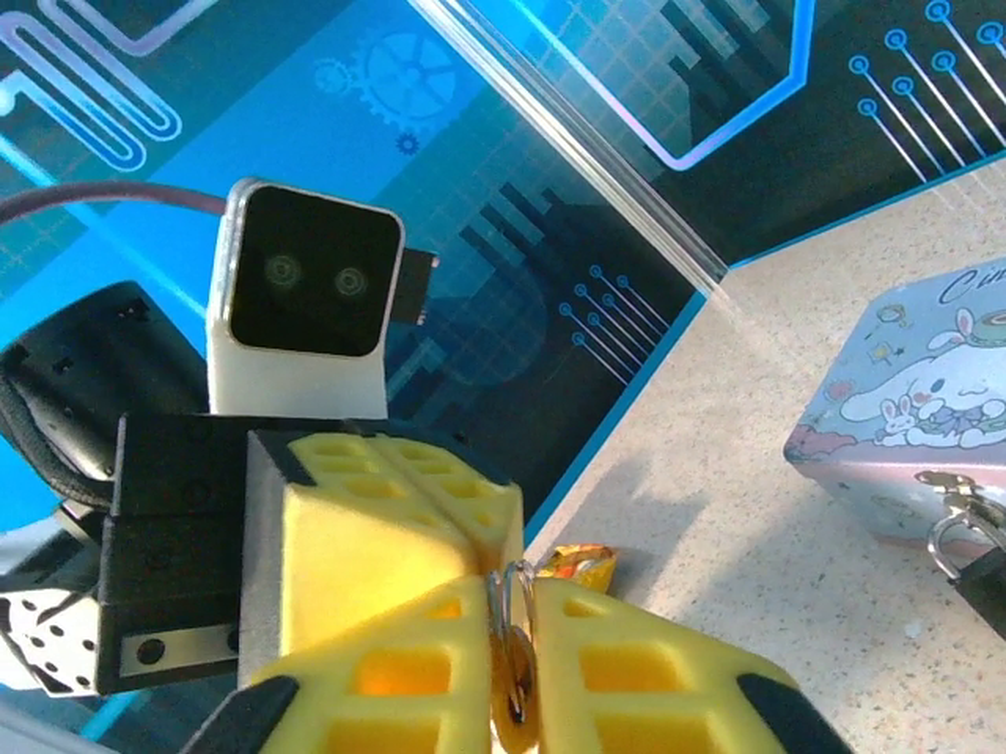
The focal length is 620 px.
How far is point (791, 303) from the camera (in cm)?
61.8
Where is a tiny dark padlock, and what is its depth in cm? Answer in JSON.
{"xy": [980, 581], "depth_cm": 24.9}
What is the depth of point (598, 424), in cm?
83.6
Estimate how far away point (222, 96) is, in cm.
71.7
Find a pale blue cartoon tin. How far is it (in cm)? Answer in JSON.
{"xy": [909, 401], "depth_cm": 28.2}
